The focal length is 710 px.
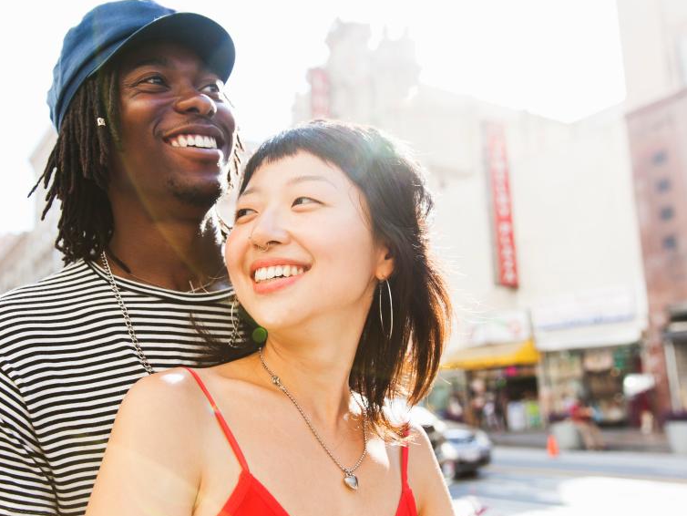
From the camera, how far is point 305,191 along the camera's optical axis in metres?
1.61

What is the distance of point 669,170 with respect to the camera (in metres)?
21.9

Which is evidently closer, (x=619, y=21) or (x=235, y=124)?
(x=235, y=124)

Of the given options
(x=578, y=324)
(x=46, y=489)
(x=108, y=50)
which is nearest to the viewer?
(x=46, y=489)

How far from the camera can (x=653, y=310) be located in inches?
847

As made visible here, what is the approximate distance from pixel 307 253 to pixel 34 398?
669mm

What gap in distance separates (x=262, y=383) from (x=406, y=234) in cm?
52

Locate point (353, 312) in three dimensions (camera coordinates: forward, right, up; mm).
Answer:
(1768, 23, -135)

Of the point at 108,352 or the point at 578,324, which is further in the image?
the point at 578,324

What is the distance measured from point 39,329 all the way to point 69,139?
0.76 m

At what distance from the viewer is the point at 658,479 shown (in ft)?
44.7

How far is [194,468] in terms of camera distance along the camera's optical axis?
1283 mm

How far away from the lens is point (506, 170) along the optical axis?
2750 cm

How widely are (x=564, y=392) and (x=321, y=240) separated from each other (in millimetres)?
24245

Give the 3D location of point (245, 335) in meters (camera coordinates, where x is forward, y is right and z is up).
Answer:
(1.95, -0.27, -0.22)

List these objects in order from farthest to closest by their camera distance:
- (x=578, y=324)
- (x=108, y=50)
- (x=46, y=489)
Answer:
(x=578, y=324), (x=108, y=50), (x=46, y=489)

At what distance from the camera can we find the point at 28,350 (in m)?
1.53

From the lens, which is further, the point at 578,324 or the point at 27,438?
the point at 578,324

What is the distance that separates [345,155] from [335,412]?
63 centimetres

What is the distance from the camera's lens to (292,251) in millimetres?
1557

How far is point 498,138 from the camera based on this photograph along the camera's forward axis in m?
27.8

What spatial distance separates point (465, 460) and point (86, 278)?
13.9 meters

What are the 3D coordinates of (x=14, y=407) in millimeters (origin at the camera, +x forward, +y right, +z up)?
(1464, -698, -318)
